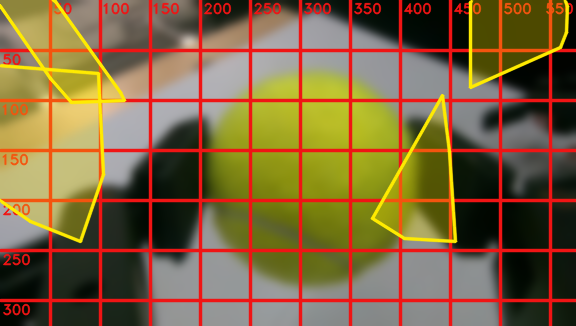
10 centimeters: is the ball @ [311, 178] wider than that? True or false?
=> false
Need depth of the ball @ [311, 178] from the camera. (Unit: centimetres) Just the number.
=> 8.0
